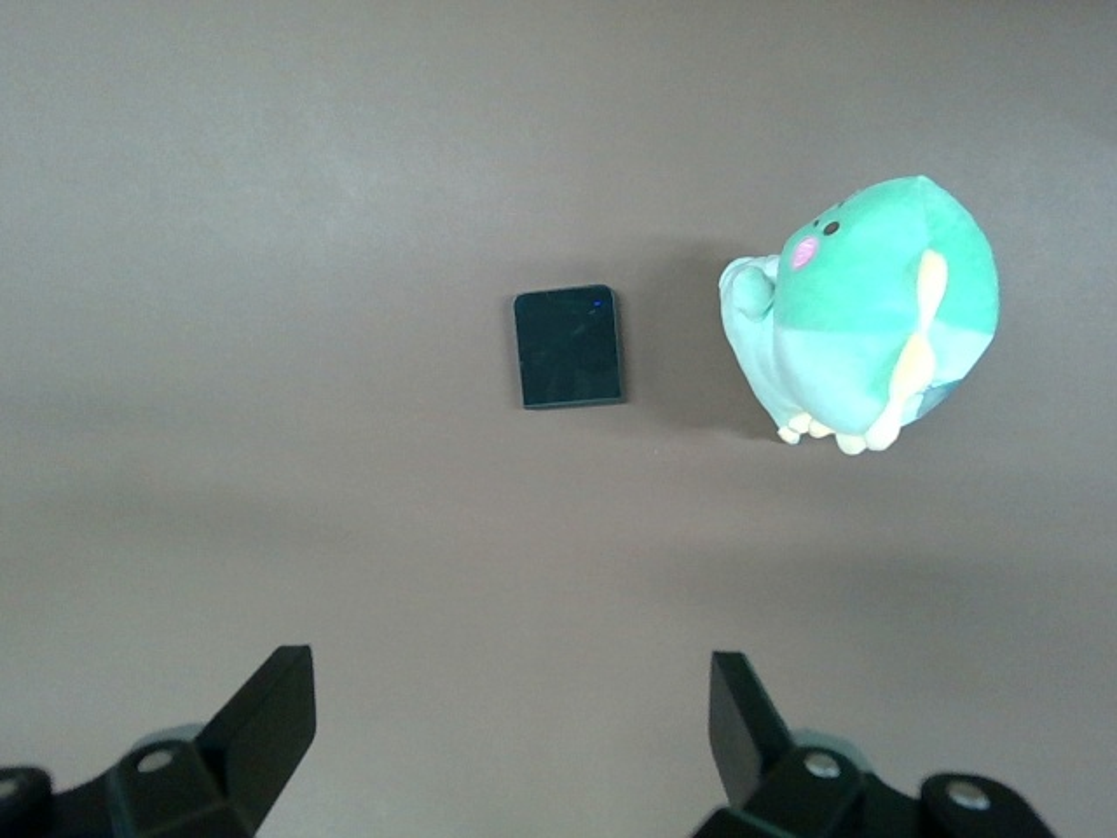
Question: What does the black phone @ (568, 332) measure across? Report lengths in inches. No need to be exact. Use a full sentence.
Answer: From the image, the width of the black phone @ (568, 332) is estimated at 3 in.

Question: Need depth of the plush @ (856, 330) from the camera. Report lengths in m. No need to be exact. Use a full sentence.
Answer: Relative to the camera, the plush @ (856, 330) sits at a depth of 0.32 m.

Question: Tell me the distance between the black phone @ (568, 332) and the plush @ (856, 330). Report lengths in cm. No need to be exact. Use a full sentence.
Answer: In the real scene, the black phone @ (568, 332) and the plush @ (856, 330) are separated by 22 cm, point to point.

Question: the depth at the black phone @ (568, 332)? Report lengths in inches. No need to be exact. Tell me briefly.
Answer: The black phone @ (568, 332) is at a depth of 19 in.

